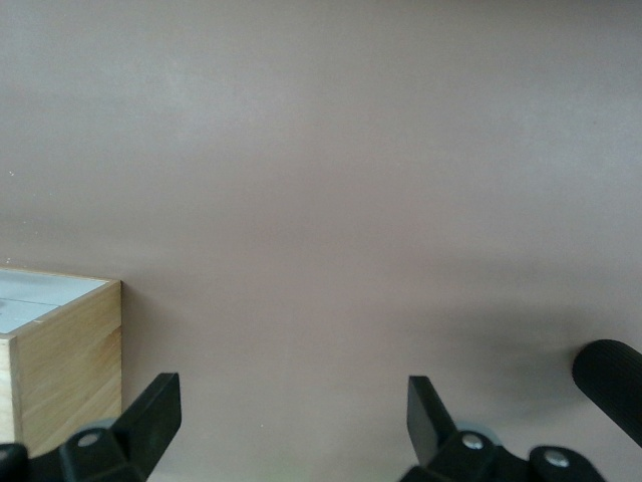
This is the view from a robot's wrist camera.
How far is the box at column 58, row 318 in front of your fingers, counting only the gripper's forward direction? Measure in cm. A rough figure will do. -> 30 cm
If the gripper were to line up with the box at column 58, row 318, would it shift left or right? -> Left
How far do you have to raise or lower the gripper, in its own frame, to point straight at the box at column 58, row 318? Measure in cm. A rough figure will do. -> Down 7 cm
